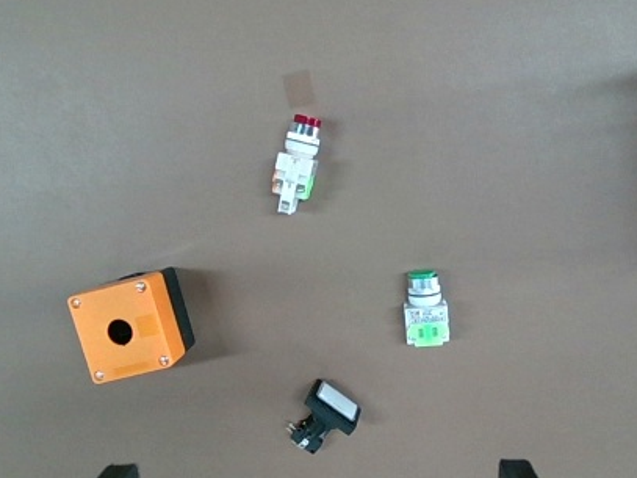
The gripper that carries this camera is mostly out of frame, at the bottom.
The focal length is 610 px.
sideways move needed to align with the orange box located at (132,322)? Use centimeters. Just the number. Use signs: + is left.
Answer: +17.7
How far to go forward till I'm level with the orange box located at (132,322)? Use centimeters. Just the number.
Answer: 32.7
